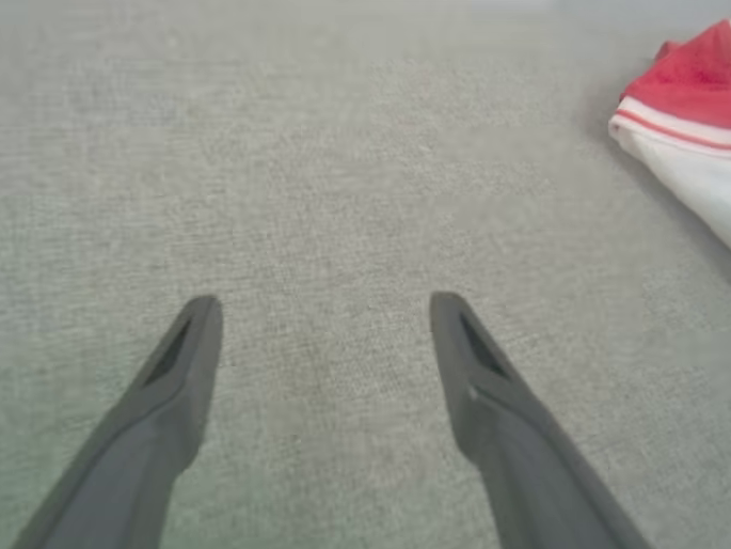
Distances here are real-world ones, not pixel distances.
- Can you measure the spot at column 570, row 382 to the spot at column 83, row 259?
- 15.6 centimetres.
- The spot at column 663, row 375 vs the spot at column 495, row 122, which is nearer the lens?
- The spot at column 663, row 375.
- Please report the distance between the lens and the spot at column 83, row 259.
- 15.1 centimetres.
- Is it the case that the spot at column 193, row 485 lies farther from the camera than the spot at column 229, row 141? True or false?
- False.
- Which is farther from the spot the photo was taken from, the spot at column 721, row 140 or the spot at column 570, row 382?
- The spot at column 721, row 140.
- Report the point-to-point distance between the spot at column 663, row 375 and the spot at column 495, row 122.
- 12.1 centimetres.
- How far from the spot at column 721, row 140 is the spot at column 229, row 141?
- 21.7 centimetres.
